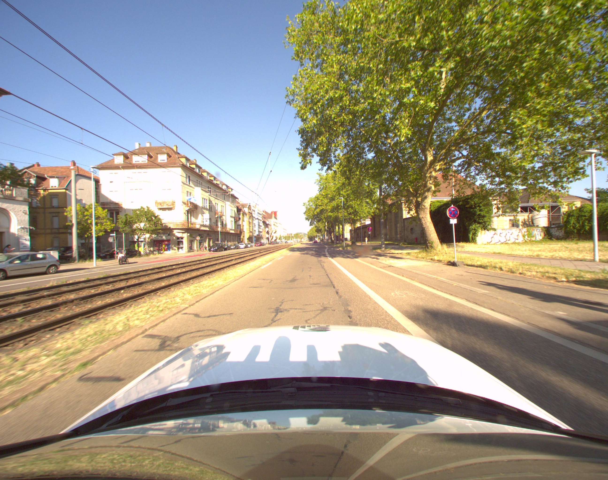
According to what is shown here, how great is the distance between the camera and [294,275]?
994 centimetres

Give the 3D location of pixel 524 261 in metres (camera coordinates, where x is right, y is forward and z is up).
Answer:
(9.92, 10.43, -1.05)

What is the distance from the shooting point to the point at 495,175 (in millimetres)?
16796

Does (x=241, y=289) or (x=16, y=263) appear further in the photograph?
(x=16, y=263)

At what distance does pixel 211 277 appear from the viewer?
9.57m

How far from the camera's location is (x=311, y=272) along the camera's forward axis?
11.0 metres

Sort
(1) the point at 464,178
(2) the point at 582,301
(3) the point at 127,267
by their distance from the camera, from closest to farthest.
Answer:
(2) the point at 582,301
(3) the point at 127,267
(1) the point at 464,178

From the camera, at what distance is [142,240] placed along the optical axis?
132 feet

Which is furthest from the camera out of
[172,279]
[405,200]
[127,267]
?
[405,200]

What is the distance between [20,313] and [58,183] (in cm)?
5309

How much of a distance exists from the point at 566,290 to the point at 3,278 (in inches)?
993

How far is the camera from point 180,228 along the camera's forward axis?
4005cm

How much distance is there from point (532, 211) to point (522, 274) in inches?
2055

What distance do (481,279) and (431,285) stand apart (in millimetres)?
1724

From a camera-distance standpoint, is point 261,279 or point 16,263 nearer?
point 261,279

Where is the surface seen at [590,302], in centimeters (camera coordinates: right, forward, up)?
(599, 484, -134)

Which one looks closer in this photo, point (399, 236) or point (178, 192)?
point (178, 192)

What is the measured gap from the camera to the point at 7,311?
5784 millimetres

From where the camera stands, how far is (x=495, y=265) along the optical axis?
951 cm

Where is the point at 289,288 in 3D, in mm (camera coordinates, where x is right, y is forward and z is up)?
(-585, 7222, -1554)

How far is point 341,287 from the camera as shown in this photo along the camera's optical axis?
287 inches

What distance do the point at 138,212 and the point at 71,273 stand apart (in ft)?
66.9

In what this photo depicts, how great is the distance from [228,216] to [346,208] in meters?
34.1
